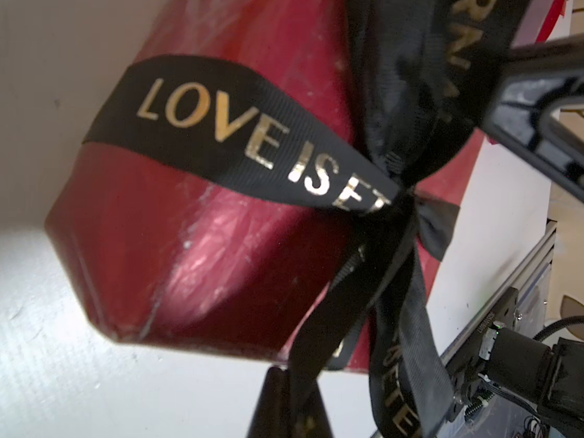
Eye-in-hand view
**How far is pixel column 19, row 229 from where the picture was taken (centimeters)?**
11.6 cm.

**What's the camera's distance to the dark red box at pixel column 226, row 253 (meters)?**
0.080 m.

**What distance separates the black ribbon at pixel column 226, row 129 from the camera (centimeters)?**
7.4 cm.

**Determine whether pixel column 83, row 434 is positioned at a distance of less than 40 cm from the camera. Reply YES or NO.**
YES.

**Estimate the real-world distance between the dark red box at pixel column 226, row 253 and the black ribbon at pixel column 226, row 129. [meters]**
0.026 m.

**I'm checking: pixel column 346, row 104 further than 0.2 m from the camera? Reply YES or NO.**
NO.

